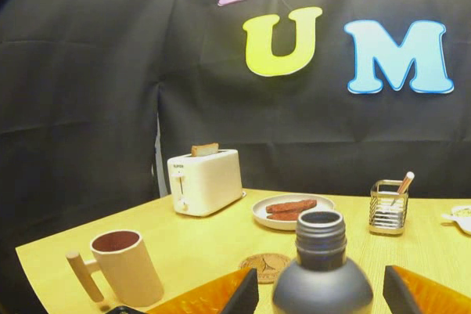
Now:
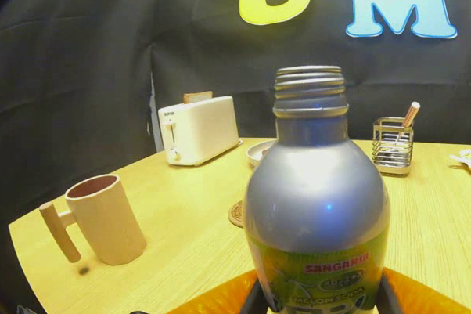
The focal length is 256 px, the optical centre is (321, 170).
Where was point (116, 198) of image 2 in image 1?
[139, 255]
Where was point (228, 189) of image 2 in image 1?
[235, 244]
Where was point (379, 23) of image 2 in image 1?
[379, 78]
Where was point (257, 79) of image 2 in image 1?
[262, 131]
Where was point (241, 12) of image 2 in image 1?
[247, 60]
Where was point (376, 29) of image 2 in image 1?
[377, 85]
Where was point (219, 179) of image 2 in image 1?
[226, 233]
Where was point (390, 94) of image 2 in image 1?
[388, 152]
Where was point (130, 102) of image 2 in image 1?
[136, 141]
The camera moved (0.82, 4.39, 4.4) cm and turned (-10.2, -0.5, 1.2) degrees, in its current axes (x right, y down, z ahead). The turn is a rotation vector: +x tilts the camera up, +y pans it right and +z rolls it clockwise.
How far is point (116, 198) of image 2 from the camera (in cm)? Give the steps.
In image 1: (139, 255)
Lens distortion: too large to triangulate
Depth ≈ 21.1 cm
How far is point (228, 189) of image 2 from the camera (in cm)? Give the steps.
In image 1: (235, 244)
Lens distortion: too large to triangulate
Depth ≈ 43.0 cm
